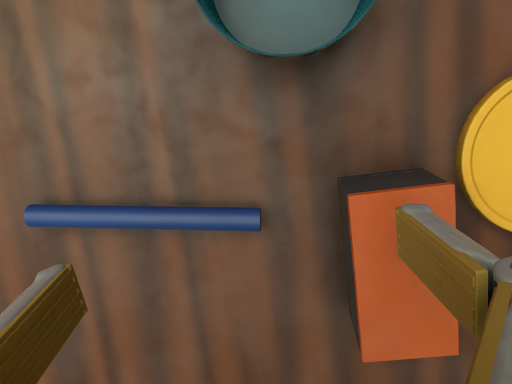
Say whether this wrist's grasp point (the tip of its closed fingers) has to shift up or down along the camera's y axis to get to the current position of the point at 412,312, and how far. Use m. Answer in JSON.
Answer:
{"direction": "down", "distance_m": 0.037}

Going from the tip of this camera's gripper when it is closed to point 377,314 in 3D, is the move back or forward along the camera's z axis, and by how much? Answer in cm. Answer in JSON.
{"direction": "forward", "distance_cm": 4.7}

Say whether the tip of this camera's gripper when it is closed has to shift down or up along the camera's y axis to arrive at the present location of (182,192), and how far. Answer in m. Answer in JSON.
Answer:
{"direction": "up", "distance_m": 0.030}

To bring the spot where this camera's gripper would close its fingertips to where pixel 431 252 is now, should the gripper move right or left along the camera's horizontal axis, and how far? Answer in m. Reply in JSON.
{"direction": "right", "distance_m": 0.070}

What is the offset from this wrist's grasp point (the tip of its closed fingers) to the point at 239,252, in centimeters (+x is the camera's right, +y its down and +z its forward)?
(-0.3, 1.2, 10.3)

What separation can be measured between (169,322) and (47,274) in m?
0.149

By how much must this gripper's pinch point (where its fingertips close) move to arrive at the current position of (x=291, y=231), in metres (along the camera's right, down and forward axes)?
(0.032, -0.003, 0.096)

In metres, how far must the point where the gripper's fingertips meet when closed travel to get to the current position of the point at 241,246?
0.102

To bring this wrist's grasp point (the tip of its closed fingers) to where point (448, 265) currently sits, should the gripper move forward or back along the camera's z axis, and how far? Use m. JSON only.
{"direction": "back", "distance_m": 0.044}

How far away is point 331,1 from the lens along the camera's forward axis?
0.750ft

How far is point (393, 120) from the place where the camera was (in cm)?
24.3

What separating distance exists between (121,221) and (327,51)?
0.171 meters

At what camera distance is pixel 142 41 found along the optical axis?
0.245m

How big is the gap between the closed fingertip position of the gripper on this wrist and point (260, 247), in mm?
102

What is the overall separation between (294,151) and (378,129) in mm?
54

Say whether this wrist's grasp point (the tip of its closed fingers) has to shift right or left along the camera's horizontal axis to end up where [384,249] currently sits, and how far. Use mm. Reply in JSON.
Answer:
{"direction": "right", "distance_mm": 77}

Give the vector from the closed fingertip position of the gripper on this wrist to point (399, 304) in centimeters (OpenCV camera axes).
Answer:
(8.7, 3.2, 4.5)

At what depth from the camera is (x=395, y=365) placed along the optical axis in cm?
28.3

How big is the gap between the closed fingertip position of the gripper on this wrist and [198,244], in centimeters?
10.9

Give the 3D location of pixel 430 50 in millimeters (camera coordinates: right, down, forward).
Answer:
(104, -85, 232)
